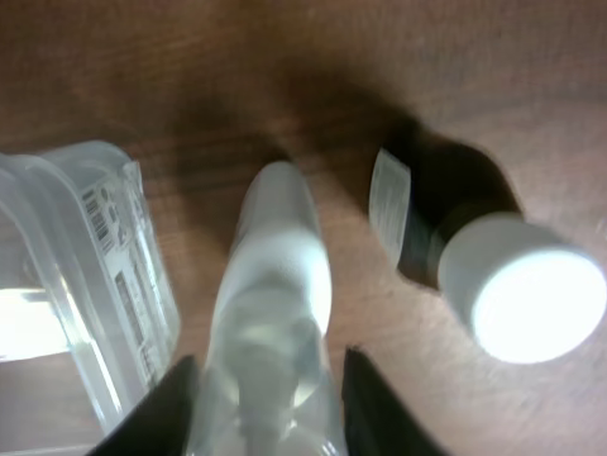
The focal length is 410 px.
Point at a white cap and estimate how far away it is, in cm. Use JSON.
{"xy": [524, 284], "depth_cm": 8.8}
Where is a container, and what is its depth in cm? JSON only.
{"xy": [18, 317], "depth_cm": 23.4}
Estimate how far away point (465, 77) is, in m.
0.176
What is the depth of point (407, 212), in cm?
13.2
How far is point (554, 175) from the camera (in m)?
0.188
